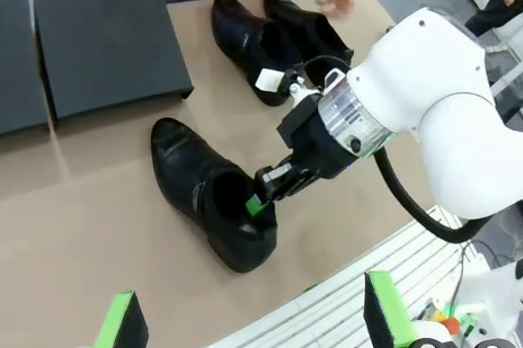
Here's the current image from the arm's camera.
[request] What width must the gripper clear to close on the black glossy shoe? No need to be exact. Answer in a sentence.
[reply] Measured across, the black glossy shoe comes to 0.10 m.
[request] Give me the range from the camera to the stand. No need to be exact. Answer in a sentence.
[reply] Seen from the camera, the stand lies at a depth of 0.53 m.
